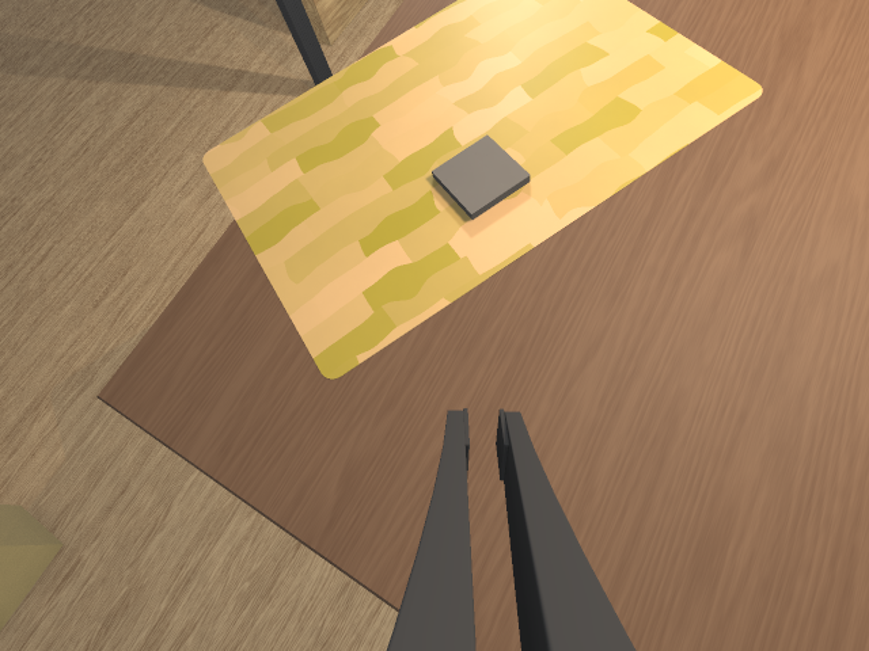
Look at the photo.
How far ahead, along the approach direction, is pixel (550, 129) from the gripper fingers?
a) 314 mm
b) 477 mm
a
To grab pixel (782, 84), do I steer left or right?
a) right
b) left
a
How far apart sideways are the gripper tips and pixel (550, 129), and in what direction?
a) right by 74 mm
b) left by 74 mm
a
